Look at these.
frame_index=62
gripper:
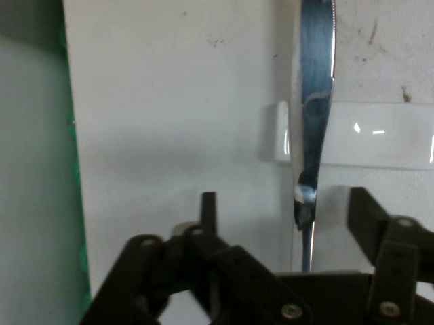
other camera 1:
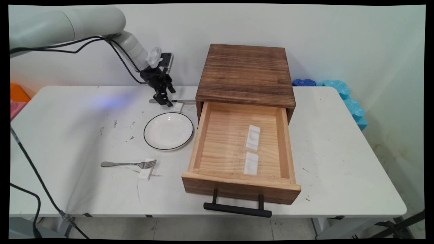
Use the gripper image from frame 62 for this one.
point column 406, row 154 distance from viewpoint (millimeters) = 197
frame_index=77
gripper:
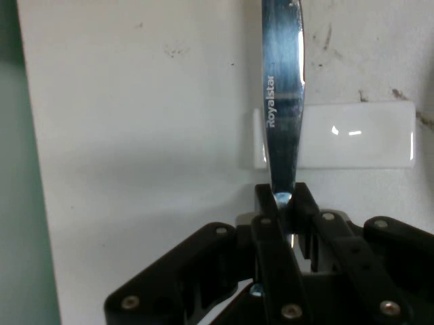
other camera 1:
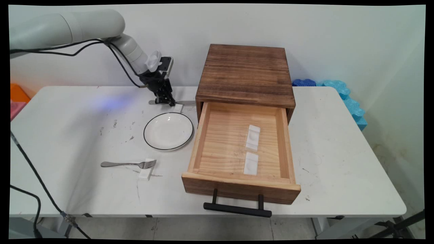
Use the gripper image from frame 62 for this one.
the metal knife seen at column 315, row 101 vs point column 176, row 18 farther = point column 176, row 18
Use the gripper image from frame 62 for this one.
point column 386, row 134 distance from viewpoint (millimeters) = 197
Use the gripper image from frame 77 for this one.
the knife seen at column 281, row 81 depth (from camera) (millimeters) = 179
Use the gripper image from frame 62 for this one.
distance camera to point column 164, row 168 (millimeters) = 233
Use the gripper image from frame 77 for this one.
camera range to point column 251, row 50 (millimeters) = 214
